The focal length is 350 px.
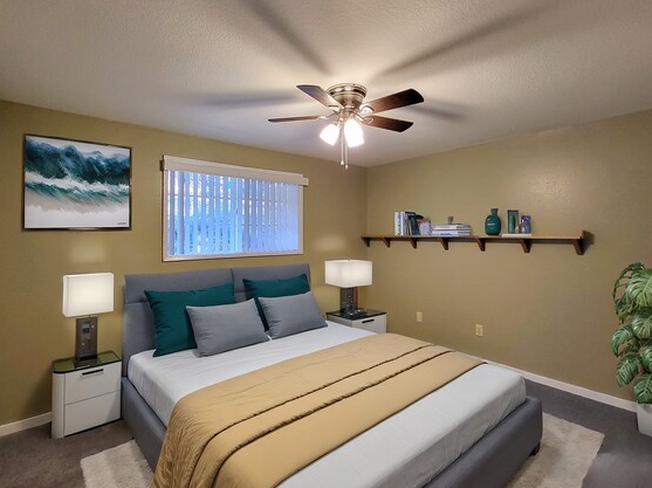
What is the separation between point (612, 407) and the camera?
123 inches

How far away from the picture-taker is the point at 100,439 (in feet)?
8.48

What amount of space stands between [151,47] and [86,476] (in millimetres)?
2578

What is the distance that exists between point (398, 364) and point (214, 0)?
2366mm

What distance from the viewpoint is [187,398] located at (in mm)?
2024

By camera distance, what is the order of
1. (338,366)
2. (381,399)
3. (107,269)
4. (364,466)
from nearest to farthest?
(364,466), (381,399), (338,366), (107,269)

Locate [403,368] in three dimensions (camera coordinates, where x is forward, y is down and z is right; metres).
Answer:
(2.41, 0.83, 0.52)

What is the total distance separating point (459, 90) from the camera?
2.47 metres

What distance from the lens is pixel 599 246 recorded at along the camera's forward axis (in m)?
3.20

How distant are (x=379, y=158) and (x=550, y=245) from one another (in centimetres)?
220

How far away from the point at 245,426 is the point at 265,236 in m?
2.65

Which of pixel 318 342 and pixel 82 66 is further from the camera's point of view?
pixel 318 342

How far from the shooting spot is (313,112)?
9.51ft

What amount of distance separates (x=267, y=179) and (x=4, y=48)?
8.16 ft

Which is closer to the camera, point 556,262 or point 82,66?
point 82,66

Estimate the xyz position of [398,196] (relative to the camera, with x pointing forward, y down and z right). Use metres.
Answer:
(4.79, -0.66, 0.99)

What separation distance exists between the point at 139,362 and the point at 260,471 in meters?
1.74

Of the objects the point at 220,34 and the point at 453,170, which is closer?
the point at 220,34

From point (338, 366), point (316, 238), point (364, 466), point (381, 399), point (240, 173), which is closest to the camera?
point (364, 466)

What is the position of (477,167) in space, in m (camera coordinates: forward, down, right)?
(3.98, -0.87, 1.71)

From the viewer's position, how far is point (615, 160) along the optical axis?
307 centimetres

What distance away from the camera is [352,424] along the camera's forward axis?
1732 millimetres

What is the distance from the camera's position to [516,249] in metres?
3.72
